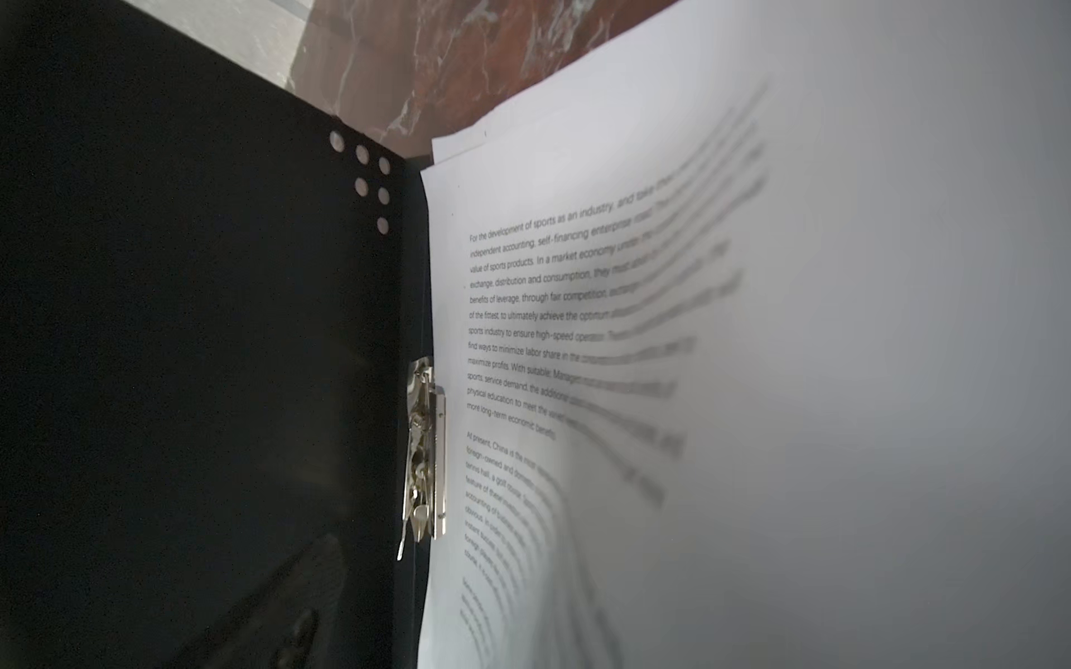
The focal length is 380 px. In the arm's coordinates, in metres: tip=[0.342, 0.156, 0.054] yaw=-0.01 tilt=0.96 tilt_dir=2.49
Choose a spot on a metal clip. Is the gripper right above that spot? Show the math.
Metal clip: pixel (425, 398)
Going straight down, the gripper lands at: (597, 515)
Gap right in the picture ≈ -0.097 m
Gap up in the picture ≈ 0.027 m
Picture right, in the arm's axes = (cos(yaw), sin(yaw)) = (cos(-0.01), sin(-0.01)) = (1.000, -0.010)
Picture up, in the arm's axes = (-sin(yaw), cos(yaw)) = (0.010, 1.000)
Move = gap right · picture right + gap up · picture up = -0.097 · (1.000, -0.010) + 0.027 · (0.010, 1.000) = (-0.097, 0.028) m
Goal = tip + move = (0.342, 0.156) + (-0.097, 0.028) = (0.245, 0.184) m
Length of the move = √((-0.097)² + 0.028²) = 0.101 m
Lined up (within 0.02 m)? 0.101 ≥ 0.02, so no
